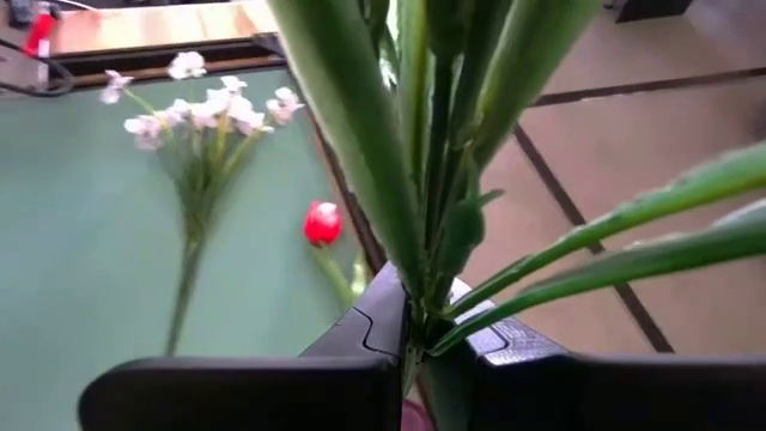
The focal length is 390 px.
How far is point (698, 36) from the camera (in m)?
2.67
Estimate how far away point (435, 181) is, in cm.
7.3
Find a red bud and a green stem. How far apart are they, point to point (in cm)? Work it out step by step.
Red bud: pixel (323, 217), depth ≈ 39.2 cm
Green stem: pixel (193, 247), depth ≈ 38.1 cm
Difference in the image plane ≈ 13.1 cm
Depth difference = 39.2 − 38.1 = 1.1 cm
Distance = √(difference in the image plane² + depth difference²) = √(13.1² + 1.1²) = 13.1 cm
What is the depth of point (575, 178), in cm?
174.9
